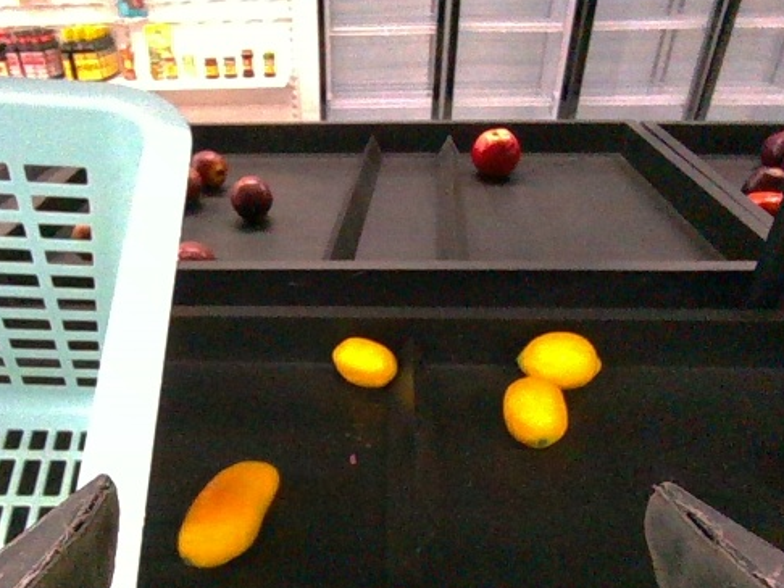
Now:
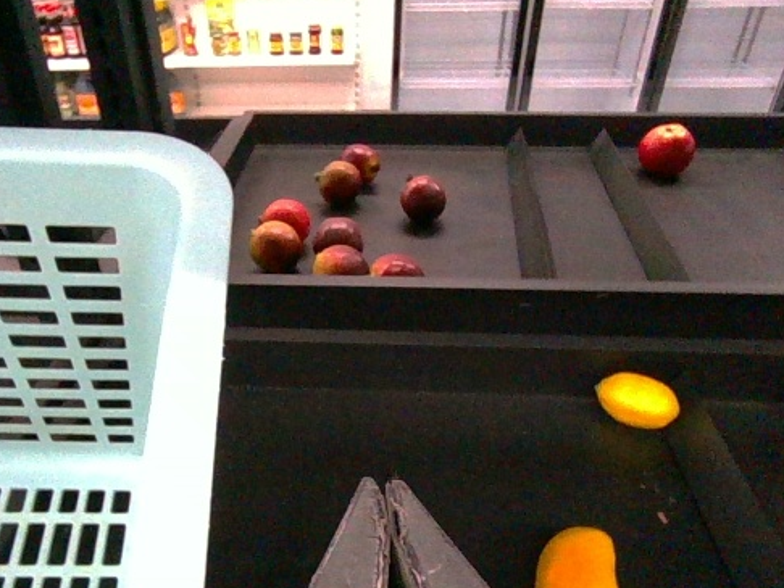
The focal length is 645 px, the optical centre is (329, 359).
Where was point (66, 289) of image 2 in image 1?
[41, 227]
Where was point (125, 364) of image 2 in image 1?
[93, 305]
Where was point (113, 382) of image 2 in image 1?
[83, 323]
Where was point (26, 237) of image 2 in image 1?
[6, 175]
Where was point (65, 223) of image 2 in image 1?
[41, 162]
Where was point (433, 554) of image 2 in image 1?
on the gripper
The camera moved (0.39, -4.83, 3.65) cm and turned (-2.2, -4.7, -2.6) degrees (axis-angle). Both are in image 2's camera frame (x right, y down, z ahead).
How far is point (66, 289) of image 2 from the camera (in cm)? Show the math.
Match in image 1: (41, 227)
Lens distortion: small
Corrected for the turn = (41, 227) rotated by (2.2, 4.7, 2.6) degrees = (107, 194)
Disparity in y = 194 - 289 = -95 px
Pixels from centre = 194 - 359 = -165 px
Depth = (focal length * move down - pixels from centre * move ahead) / disparity = (645 * (-4.83) - (-165) * 3.65) / (-95) = (-3115.35 - (-602.25)) / (-95) = -2513.1 / (-95) = 26.5 cm
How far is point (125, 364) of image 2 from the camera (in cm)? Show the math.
Match in image 1: (93, 305)
Lens distortion: small
Corrected for the turn = (93, 305) rotated by (2.2, 4.7, 2.6) degrees = (154, 272)
Disparity in y = 272 - 364 = -92 px
Pixels from centre = 272 - 359 = -87 px
Depth = (focal length * move down - pixels from centre * move ahead) / disparity = (645 * (-4.83) - (-87) * 3.65) / (-92) = (-3115.35 - (-317.55)) / (-92) = -2797.8 / (-92) = 30.4 cm
